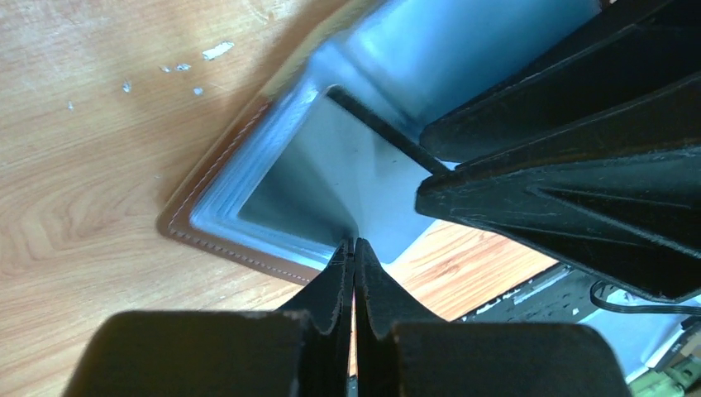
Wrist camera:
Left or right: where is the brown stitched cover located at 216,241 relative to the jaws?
left
